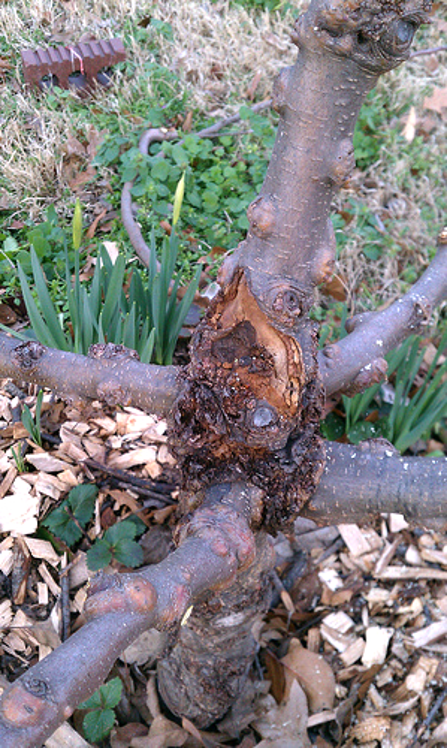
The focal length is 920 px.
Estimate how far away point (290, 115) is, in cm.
63.4
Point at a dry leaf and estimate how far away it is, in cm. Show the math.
Position in the image: (310, 676)
Edges: (290, 642), (331, 708)
Size in pixels = sqrt((331 - 290)^2 + (708 - 642)^2) = 78 px
Physical size ≈ 8.1 cm
Depth = focal length * physical size / size in pixels = 920 * 8.1 / 78 = 95.5 cm
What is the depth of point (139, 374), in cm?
77.9
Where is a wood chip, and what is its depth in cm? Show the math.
Position in the image: (133, 458)
Edges: (108, 464), (156, 452)
Size in pixels = sqrt((156 - 108)^2 + (464 - 452)^2) = 49 px
Physical size ≈ 5.5 cm
Depth = focal length * physical size / size in pixels = 920 * 5.5 / 49 = 103.3 cm
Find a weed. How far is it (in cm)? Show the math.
Position in the image: (111, 301)
Edges: (27, 307), (193, 296)
Size in pixels = sqrt((193 - 27)^2 + (307 - 296)^2) = 166 px
Physical size ≈ 17.6 cm
Depth = focal length * physical size / size in pixels = 920 * 17.6 / 166 = 97.5 cm
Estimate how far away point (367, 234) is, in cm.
133.4
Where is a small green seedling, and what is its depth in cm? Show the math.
Position in the image: (102, 711)
Edges: (90, 741), (114, 678)
Size in pixels = sqrt((114 - 90)^2 + (741 - 678)^2) = 67 px
Physical size ≈ 6.0 cm
Depth = focal length * physical size / size in pixels = 920 * 6.0 / 67 = 82.4 cm
